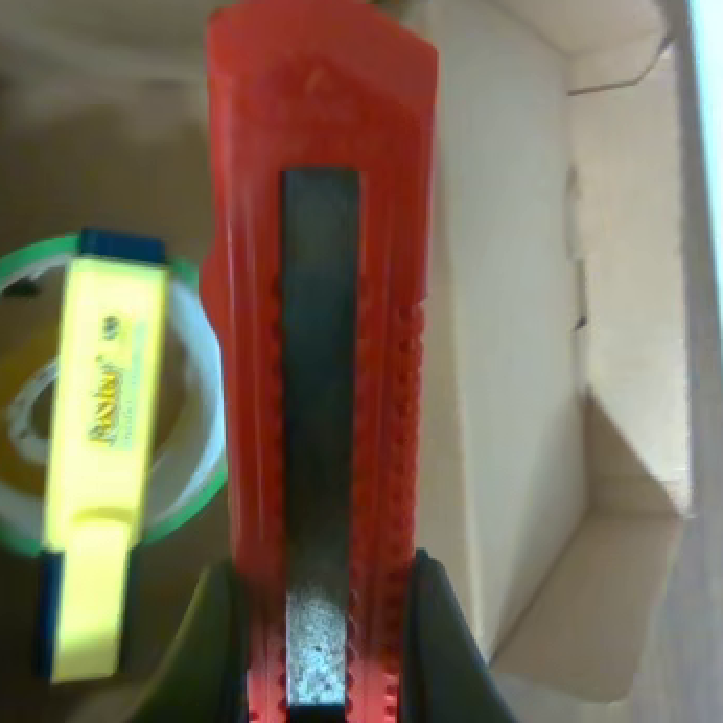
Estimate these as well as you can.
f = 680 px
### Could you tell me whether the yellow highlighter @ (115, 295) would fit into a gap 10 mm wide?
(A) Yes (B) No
(B) No

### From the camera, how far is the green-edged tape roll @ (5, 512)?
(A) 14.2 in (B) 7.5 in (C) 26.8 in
(B) 7.5 in

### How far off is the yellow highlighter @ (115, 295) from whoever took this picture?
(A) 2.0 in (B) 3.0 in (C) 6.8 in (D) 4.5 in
(C) 6.8 in

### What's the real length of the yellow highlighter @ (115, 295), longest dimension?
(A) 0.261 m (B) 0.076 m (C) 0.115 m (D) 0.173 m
(C) 0.115 m

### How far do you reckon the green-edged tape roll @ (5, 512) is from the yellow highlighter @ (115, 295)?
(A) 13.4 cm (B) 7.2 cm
(B) 7.2 cm

